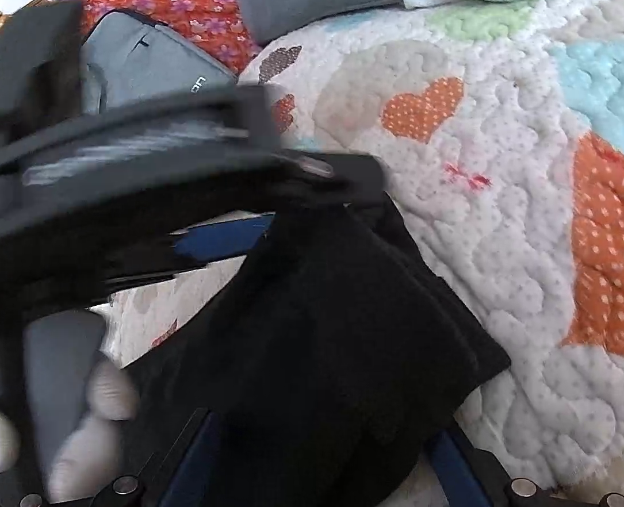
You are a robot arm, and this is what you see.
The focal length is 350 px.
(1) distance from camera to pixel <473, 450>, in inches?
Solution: approximately 3.0 inches
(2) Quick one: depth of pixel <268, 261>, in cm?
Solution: approximately 14.6 centimeters
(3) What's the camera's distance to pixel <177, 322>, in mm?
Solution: approximately 258 millimeters
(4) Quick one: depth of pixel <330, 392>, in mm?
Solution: approximately 114 millimeters
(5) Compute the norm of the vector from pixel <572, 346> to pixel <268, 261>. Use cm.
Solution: approximately 11.6 centimeters
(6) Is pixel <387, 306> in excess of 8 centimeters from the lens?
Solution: yes
